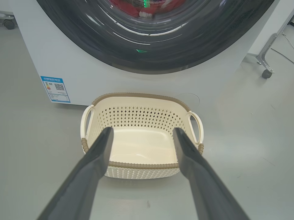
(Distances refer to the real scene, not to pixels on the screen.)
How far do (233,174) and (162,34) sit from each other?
0.451 meters

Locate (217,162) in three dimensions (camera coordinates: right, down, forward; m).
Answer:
(0.226, 0.169, 0.480)

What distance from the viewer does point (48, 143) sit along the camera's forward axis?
435mm

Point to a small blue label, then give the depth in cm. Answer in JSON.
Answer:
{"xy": [55, 89], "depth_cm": 46.4}

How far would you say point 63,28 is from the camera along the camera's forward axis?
0.296 meters

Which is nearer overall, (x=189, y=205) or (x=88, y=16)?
(x=88, y=16)

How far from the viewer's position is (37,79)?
0.601 meters

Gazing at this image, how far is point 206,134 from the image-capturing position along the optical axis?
549 mm

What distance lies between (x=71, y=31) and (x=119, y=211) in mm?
415

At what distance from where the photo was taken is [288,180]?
47.9 cm

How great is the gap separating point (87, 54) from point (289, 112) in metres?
0.950

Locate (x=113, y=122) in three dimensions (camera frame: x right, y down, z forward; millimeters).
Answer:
(-106, 40, 478)

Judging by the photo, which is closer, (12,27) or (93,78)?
(93,78)

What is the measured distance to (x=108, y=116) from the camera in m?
0.454

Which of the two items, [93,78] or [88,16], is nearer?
[88,16]

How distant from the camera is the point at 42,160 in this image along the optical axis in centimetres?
40.2

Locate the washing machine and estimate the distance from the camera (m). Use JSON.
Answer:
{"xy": [39, 58], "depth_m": 0.382}

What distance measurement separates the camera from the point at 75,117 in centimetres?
51.1

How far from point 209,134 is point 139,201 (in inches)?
13.25
